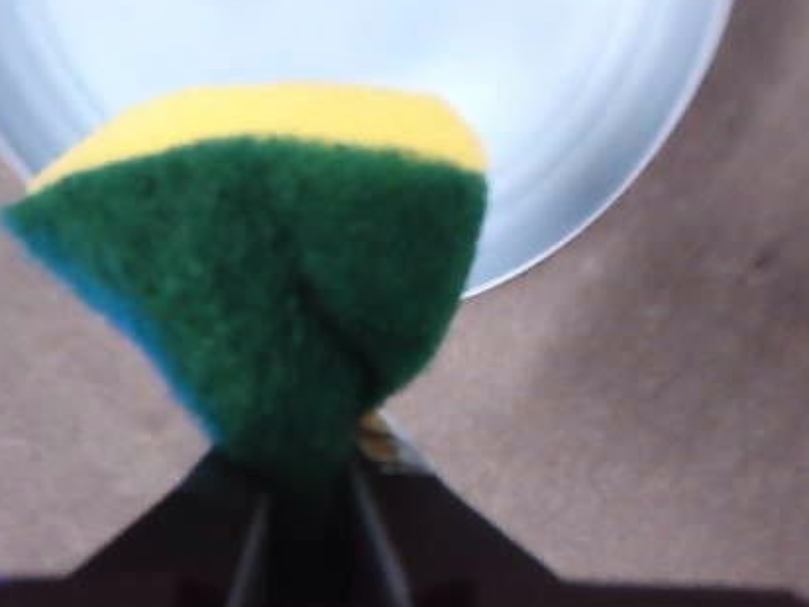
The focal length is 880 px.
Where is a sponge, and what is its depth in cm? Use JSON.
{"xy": [273, 232], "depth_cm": 10.1}
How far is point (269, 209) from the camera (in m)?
0.101
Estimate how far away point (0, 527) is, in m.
0.307
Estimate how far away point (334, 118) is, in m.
0.112
